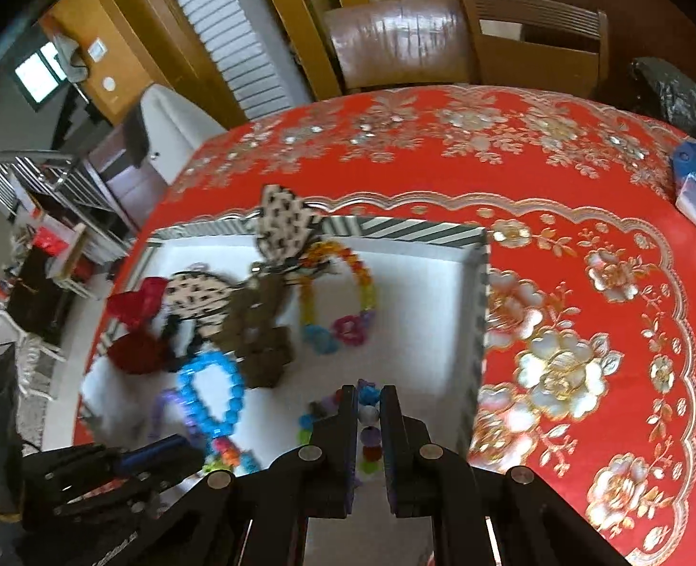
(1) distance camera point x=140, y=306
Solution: 24.3 cm
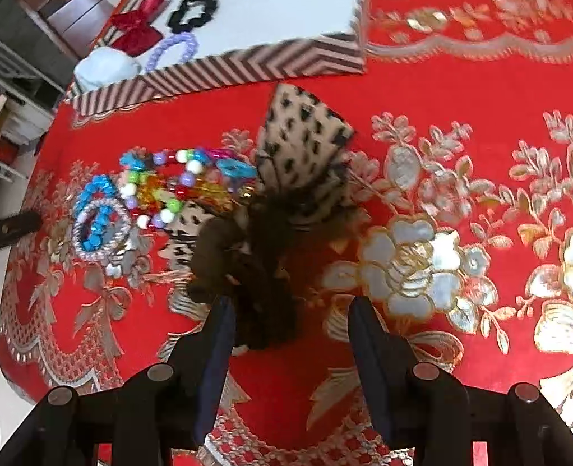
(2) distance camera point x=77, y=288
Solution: 25.1 cm
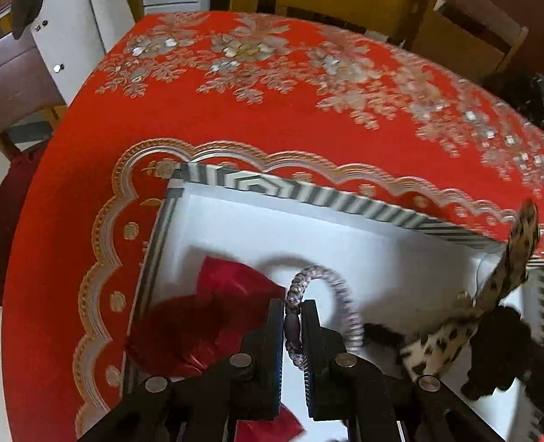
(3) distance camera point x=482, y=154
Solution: 24.6 cm
